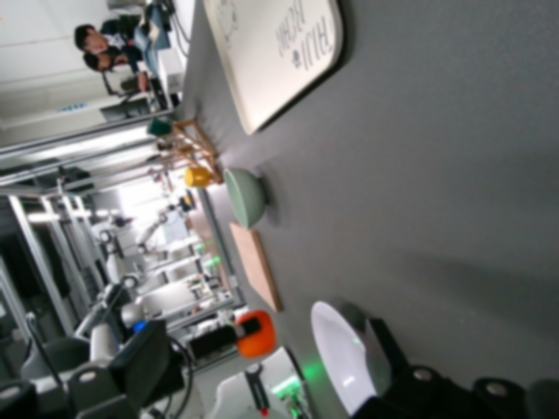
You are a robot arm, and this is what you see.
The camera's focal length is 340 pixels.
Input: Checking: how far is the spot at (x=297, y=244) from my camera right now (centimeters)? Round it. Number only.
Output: 61
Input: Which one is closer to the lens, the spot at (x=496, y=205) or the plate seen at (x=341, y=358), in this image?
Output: spot at (x=496, y=205)
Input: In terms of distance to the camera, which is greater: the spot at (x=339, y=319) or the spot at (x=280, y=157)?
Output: spot at (x=280, y=157)
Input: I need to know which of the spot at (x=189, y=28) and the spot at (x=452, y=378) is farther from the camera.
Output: spot at (x=189, y=28)
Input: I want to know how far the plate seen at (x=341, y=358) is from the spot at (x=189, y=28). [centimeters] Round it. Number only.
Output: 85
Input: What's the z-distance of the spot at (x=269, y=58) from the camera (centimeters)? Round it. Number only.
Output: 45
